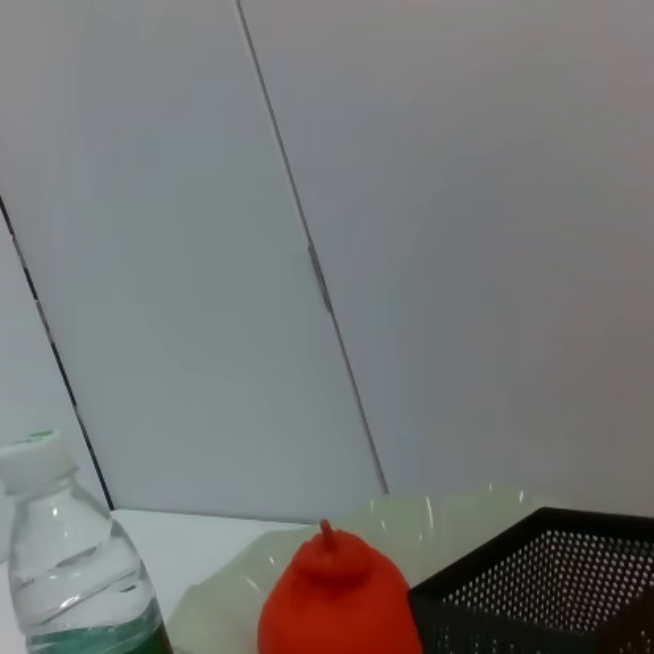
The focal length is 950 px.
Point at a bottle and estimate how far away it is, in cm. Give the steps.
Location: (81, 591)
Endpoints: (19, 626), (149, 583)
Apparent size = sqrt((149 - 19)^2 + (626 - 583)^2) = 137 px
Physical size: about 5.8 cm
Distance = focal length * physical size / apparent size = 950 * 5.8 / 137 = 40.2 cm
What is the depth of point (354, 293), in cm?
63.4
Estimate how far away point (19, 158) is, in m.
0.892
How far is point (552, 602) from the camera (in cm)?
34.5
